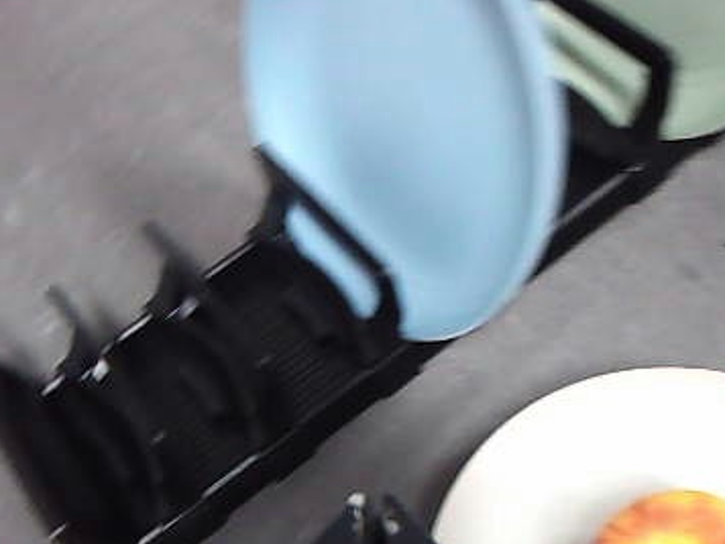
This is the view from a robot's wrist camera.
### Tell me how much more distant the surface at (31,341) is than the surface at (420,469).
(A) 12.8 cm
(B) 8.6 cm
B

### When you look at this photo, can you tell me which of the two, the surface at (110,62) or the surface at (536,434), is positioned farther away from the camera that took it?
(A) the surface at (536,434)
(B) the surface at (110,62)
B

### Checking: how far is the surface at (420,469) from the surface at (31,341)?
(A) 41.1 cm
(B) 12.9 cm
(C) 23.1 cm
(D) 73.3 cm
C

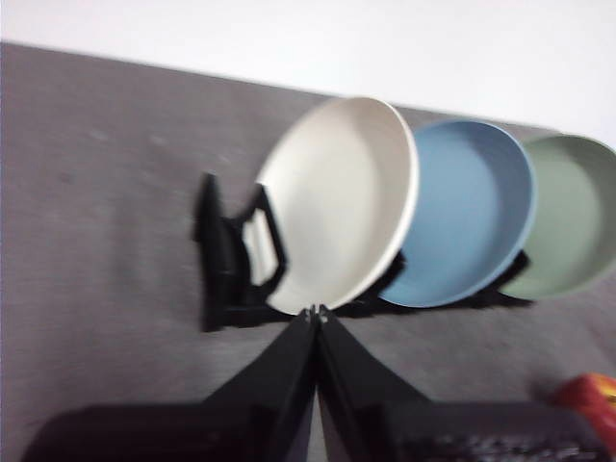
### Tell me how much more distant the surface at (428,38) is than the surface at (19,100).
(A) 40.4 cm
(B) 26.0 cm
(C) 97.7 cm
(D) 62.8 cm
B

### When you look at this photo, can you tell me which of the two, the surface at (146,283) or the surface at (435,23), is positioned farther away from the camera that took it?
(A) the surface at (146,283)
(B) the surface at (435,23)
B

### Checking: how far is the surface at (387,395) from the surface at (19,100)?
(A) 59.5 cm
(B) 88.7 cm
A

